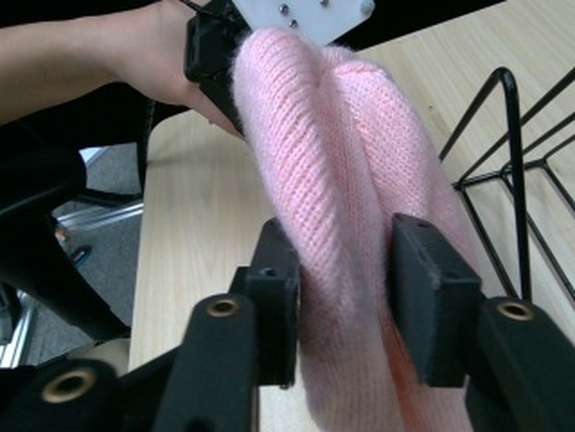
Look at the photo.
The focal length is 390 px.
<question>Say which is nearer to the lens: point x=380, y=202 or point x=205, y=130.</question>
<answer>point x=380, y=202</answer>
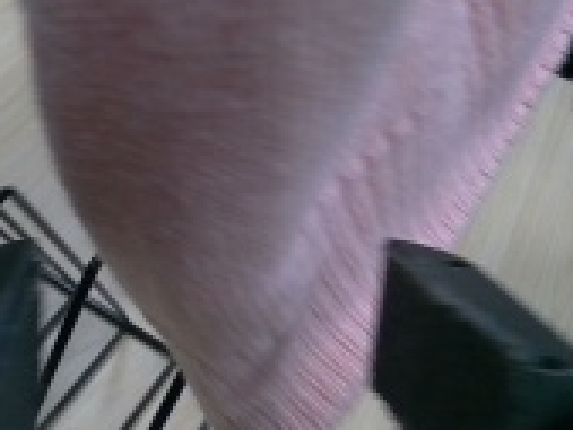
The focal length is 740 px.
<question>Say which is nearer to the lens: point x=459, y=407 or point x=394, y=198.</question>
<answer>point x=459, y=407</answer>
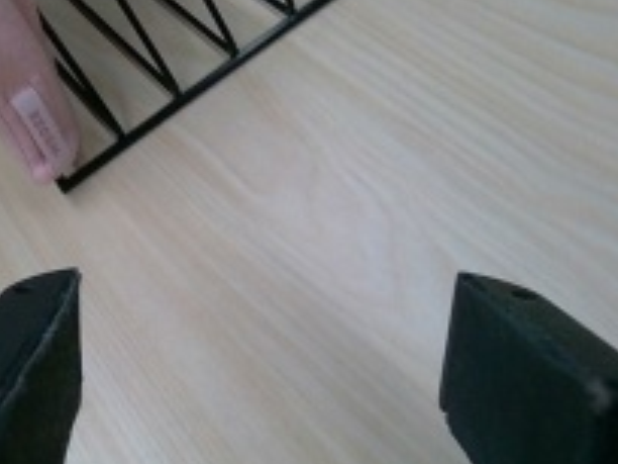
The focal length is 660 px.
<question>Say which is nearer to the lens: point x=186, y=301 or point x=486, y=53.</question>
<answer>point x=186, y=301</answer>
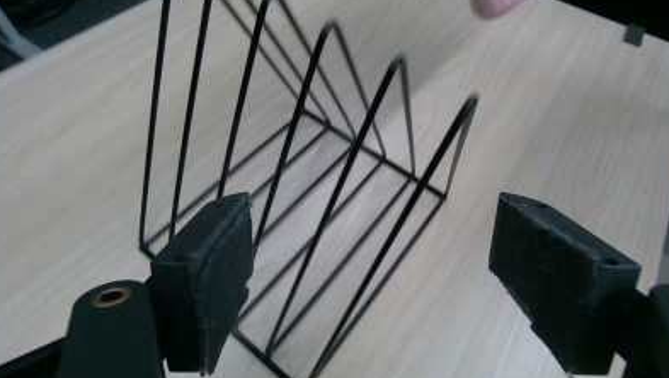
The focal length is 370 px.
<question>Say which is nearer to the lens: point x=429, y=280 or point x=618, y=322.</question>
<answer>point x=618, y=322</answer>
